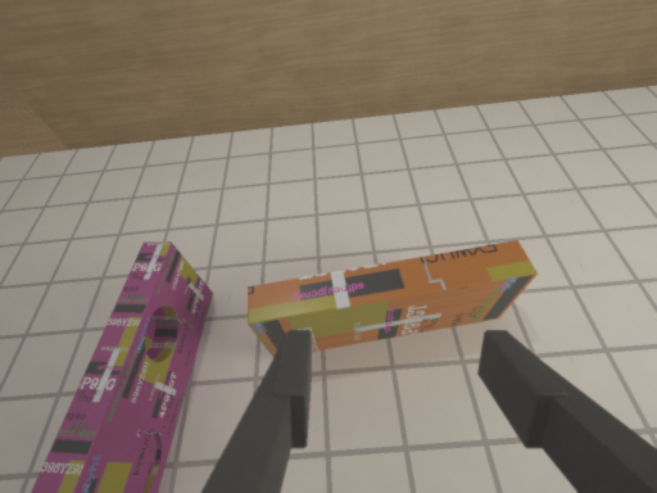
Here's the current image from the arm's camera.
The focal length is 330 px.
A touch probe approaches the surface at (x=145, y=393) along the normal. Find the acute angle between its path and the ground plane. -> 0°
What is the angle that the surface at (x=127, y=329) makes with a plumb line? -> 90°
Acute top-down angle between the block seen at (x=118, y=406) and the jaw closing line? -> 87°
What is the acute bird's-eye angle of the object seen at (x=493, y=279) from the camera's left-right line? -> 9°
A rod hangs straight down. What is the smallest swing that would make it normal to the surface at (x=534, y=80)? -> 90°
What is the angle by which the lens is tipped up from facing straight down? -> 35°
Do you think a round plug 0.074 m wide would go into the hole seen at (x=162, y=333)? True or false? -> false
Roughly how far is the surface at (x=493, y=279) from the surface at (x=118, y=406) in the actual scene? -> 0.232 m
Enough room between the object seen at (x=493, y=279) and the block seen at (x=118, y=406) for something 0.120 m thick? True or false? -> false
